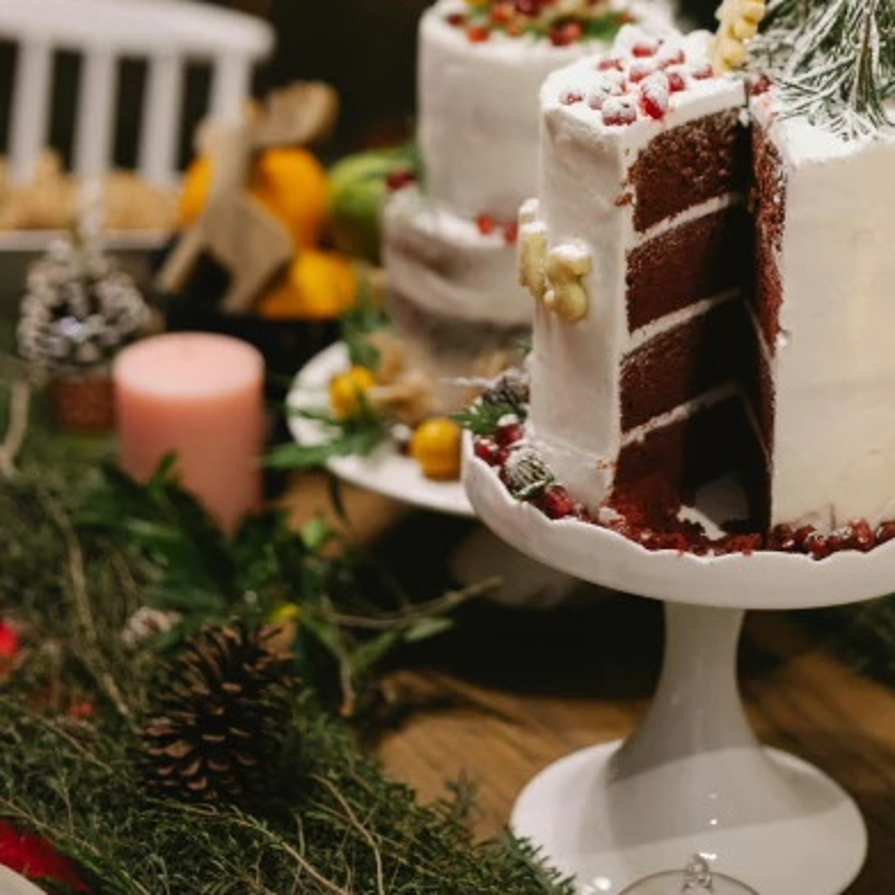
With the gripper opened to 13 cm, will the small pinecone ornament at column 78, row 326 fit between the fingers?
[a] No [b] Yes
b
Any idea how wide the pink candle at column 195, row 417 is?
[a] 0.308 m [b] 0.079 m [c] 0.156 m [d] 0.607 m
b
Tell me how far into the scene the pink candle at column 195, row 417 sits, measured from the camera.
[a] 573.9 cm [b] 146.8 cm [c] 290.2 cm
b
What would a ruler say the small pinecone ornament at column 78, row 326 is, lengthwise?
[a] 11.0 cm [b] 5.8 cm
a
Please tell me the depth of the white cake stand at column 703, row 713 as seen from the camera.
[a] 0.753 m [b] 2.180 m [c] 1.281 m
c
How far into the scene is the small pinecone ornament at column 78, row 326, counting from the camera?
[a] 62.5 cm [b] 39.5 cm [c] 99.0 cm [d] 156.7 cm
d
